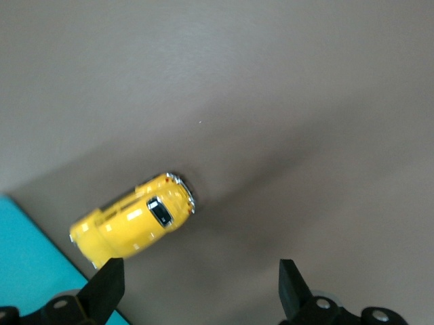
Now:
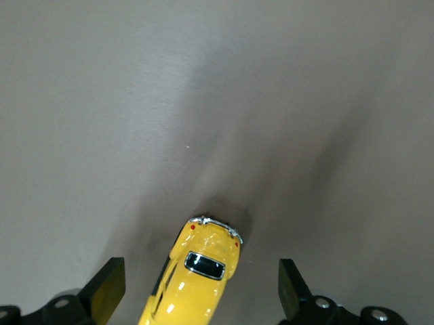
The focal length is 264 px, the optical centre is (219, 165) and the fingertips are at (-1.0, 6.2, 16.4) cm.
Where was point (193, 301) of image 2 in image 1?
[132, 233]
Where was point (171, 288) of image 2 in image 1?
[125, 213]
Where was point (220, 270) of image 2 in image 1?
[167, 220]
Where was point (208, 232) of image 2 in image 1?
[175, 190]
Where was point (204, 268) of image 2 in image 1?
[159, 212]
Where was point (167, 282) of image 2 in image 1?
[123, 207]
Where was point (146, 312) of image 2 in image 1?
[88, 220]
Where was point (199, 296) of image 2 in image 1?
[140, 232]
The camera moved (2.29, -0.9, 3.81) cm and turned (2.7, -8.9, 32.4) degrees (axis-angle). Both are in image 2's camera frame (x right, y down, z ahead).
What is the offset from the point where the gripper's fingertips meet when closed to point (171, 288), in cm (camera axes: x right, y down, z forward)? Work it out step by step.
Same point in image 1: (125, 213)
Lens distortion: small
With the camera's turn undone = (125, 213) rotated by (-2.7, 8.9, -32.4) degrees = (208, 255)
Parallax in x = 208 - 171 = 37 px
Pixels from centre = 208 - 219 = -11 px
Depth = (focal length * move right - pixels from centre * move ahead) / parallax = (264 * 2.29 - (-11) * 3.81) / 37 = (604.56 - (-41.91)) / 37 = 646.47 / 37 = 17.5 cm
Right of the camera = (x - centre x) * depth / focal length = (171 - 219) * 17.5 / 264 = -3.2 cm
Down from the camera = (y - centre y) * depth / focal length = (288 - 165) * 17.5 / 264 = 8.2 cm
Offset = (right, down, depth) - fingertips = (-3.2, 8.2, 17.5) - (-1.0, 6.2, 16.4) = (-2.2, 2.0, 1.1) cm
If I closed now, would that point be between the fingertips? no
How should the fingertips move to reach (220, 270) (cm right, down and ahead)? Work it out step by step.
Same point in image 1: (167, 220)
Lens distortion: small
With the camera's turn undone = (167, 220) rotated by (-2.7, 8.9, -32.4) degrees = (247, 240)
Parallax in y = 240 - 270 = -30 px
Pixels from centre = 240 - 165 = 75 px
Depth = (focal length * move down - pixels from centre * move ahead) / parallax = (264 * (-0.9) - 75 * 3.81) / (-30) = (-237.6 - 285.75) / (-30) = -523.35 / (-30) = 17.4 cm
Right of the camera = (x - centre x) * depth / focal length = (220 - 219) * 17.4 / 264 = 0.1 cm
Down from the camera = (y - centre y) * depth / focal length = (270 - 165) * 17.4 / 264 = 6.9 cm
Offset = (right, down, depth) - fingertips = (0.1, 6.9, 17.4) - (-1.0, 6.2, 16.4) = (1.1, 0.7, 1.0) cm
If I closed now, would that point be between the fingertips? maybe
